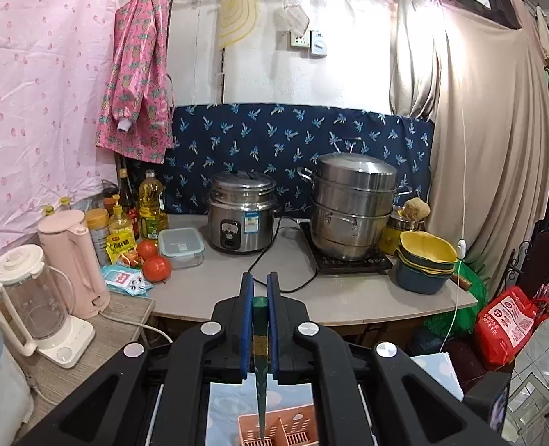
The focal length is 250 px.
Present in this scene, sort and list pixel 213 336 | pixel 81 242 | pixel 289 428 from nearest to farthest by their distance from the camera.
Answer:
pixel 213 336, pixel 289 428, pixel 81 242

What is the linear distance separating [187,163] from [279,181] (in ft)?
1.36

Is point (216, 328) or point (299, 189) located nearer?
point (216, 328)

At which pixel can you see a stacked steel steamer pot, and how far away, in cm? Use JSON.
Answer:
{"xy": [352, 210], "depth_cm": 73.5}

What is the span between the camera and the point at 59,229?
384 millimetres

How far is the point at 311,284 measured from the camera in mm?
770

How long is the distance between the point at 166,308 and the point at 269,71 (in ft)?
3.37

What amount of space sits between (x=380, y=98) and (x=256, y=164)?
70.2 centimetres

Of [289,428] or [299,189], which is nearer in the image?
[289,428]

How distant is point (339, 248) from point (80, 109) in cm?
104.8

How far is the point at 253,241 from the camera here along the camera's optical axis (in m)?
0.88

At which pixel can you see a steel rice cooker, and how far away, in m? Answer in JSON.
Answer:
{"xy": [242, 218], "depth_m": 0.821}

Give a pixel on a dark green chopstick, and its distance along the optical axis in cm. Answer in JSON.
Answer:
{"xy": [260, 362], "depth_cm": 11.1}

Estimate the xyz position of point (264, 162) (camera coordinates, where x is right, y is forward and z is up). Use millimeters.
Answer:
(-42, 1045, 257)

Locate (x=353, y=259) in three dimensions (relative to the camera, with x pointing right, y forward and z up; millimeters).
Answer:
(267, 818, -124)

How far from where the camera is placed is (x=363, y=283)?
0.78 m

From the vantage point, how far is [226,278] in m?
0.76

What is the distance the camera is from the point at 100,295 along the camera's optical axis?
49.9 centimetres

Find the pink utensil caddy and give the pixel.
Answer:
[280, 435]

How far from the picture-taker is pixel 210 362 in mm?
65

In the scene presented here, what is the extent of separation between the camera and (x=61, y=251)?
39.2 centimetres
